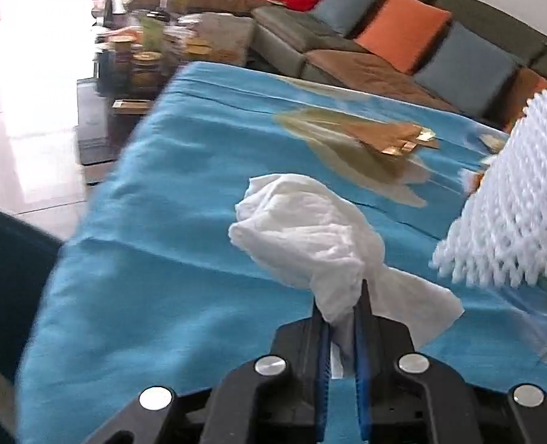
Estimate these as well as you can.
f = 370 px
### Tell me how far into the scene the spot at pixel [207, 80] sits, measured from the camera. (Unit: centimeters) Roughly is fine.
roughly 38 centimetres

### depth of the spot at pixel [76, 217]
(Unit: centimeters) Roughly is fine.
roughly 113 centimetres

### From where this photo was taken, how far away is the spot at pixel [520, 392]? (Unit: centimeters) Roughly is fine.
roughly 6 centimetres

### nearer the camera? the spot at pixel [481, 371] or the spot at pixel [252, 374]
the spot at pixel [252, 374]

